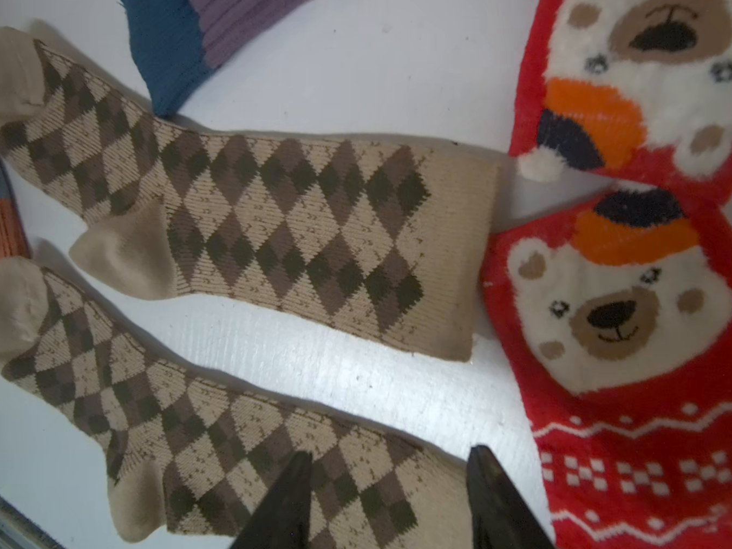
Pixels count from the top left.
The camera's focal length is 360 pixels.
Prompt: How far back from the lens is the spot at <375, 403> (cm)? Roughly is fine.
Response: Looks like 16 cm.

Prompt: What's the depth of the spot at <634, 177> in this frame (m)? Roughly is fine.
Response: Around 0.11 m.

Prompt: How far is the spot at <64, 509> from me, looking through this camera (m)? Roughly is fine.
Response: Close to 0.25 m.

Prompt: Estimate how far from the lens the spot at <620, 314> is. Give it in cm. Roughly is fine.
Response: Around 12 cm.

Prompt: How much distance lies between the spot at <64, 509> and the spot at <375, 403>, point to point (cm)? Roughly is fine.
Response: Best guess: 24 cm.

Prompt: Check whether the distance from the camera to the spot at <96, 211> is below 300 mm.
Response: yep

